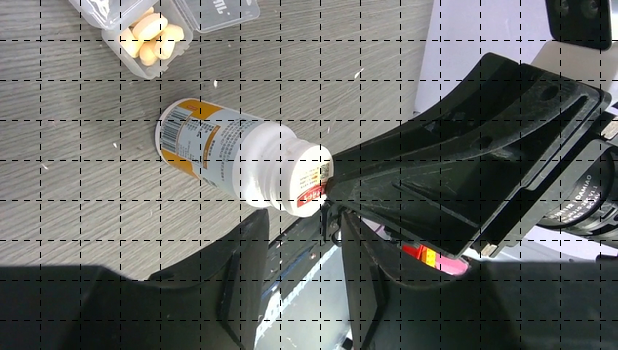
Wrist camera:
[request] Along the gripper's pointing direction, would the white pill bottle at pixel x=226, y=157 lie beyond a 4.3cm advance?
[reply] no
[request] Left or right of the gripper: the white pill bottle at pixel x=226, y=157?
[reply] left
